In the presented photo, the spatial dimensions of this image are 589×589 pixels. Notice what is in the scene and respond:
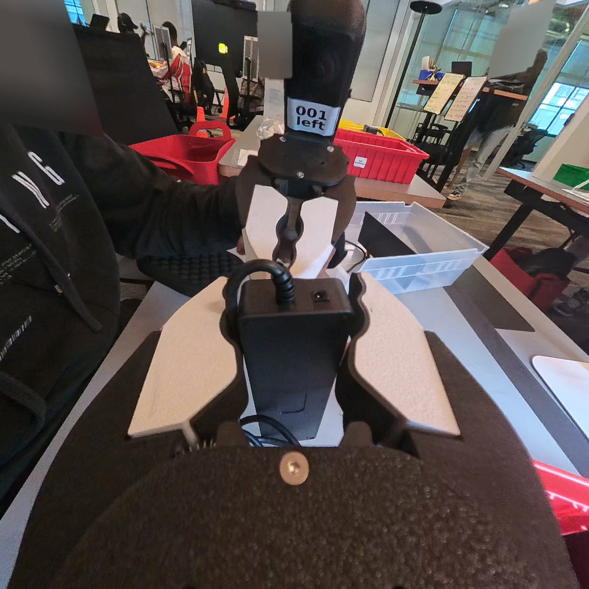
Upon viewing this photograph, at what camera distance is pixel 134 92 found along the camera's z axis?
3.016 feet

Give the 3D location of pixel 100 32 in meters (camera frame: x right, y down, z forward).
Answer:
(-0.633, -0.853, 0.805)

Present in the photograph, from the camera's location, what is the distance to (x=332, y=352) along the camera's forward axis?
0.11 metres

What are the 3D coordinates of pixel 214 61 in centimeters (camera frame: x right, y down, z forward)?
(-142.5, -417.2, 442.5)

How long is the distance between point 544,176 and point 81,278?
2.77 metres

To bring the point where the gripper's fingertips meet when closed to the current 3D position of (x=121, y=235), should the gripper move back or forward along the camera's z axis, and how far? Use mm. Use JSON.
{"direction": "forward", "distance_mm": 236}

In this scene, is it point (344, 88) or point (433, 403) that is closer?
point (433, 403)

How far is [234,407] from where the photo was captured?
0.237 feet

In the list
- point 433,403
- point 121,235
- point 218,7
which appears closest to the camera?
point 433,403

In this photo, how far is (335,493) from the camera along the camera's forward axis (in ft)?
0.15

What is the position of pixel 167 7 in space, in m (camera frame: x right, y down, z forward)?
(-2.287, -5.145, 4.435)

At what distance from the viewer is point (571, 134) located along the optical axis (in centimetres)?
352.3

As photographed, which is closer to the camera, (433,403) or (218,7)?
(433,403)

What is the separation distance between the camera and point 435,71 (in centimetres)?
298.9

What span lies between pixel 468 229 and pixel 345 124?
2468 millimetres

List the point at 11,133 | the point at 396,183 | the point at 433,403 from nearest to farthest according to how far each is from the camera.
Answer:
the point at 433,403, the point at 11,133, the point at 396,183

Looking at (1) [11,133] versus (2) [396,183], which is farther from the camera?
(2) [396,183]

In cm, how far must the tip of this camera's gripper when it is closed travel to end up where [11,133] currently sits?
32.5

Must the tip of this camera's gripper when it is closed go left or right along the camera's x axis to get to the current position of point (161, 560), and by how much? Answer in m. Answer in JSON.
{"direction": "left", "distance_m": 0.020}

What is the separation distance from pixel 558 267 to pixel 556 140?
363.7cm

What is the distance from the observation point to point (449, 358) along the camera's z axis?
79 mm

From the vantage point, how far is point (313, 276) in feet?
0.55

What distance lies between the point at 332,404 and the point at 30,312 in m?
0.33

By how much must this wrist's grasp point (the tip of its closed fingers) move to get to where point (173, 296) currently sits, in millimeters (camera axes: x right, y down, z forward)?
(-191, 12, 248)

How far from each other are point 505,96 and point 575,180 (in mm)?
1492

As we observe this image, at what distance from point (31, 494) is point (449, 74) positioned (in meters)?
3.60

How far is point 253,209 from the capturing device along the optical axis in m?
0.18
